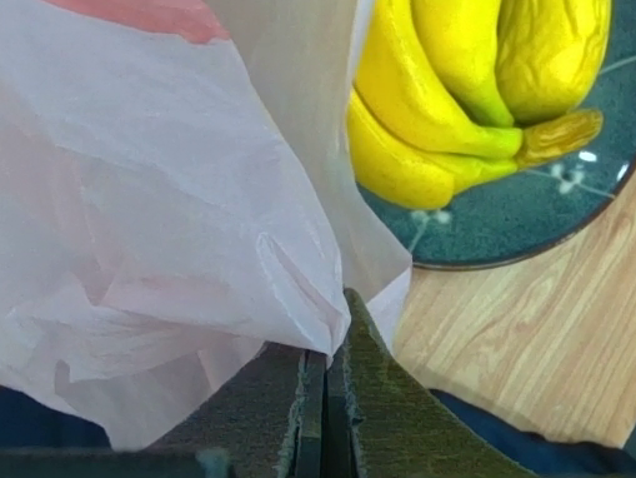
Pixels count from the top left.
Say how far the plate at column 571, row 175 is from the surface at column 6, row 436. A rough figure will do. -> Around 10 inches.
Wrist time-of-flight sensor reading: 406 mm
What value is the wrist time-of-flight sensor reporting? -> The wrist time-of-flight sensor reports 406 mm.
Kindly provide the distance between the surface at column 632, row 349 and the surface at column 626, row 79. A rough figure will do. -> I'd say 5 inches.
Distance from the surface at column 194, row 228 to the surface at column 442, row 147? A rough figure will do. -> About 8 inches.
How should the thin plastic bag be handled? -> Grip it gently to avoid tearing it.
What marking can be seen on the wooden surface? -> It has streaky wood grain lines.
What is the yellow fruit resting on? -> a dark blue-green plate
